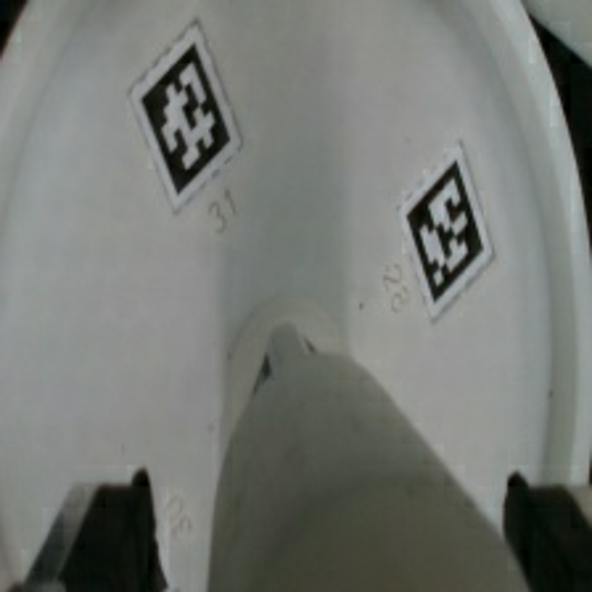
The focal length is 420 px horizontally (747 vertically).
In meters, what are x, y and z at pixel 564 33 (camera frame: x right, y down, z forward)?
(0.081, -0.045, 0.128)

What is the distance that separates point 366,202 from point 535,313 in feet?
0.216

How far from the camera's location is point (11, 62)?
4.76 inches

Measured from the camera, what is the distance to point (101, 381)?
0.135 metres

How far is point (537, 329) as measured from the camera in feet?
0.492

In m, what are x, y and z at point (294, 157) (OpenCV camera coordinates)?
(-0.002, -0.025, 0.136)

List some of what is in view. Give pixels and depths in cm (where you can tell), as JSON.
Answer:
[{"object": "disc floor", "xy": [292, 159], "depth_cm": 13.6}, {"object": "leg", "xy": [344, 463]}]

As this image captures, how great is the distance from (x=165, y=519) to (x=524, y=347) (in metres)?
0.130

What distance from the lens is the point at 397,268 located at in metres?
0.143

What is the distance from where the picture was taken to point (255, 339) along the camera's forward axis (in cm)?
13.8

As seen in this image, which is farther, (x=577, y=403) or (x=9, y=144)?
(x=577, y=403)

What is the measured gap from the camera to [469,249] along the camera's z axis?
0.478ft

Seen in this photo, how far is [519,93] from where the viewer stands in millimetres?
136

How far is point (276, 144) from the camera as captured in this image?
0.136 meters

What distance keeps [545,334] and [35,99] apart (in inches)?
6.86

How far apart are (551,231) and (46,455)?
6.82 inches
